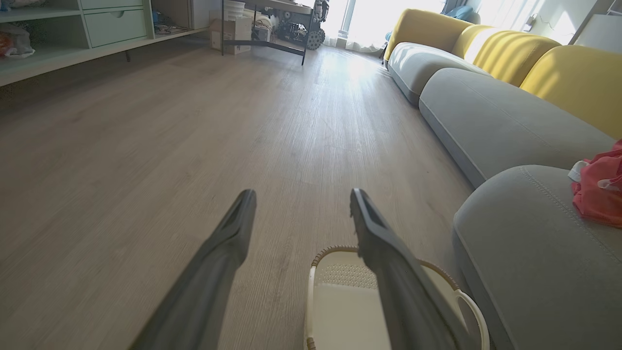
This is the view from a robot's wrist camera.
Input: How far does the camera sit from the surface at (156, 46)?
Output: 73.3 inches
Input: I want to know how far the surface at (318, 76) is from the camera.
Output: 79.5 inches
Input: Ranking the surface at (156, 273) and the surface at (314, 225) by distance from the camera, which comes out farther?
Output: the surface at (314, 225)
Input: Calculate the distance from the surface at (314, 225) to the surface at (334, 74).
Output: 71.0 inches
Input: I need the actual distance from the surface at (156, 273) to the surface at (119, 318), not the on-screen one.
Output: 4.0 inches
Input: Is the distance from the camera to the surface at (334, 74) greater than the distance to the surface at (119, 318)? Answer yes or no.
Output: yes
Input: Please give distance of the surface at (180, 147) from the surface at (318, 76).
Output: 56.7 inches
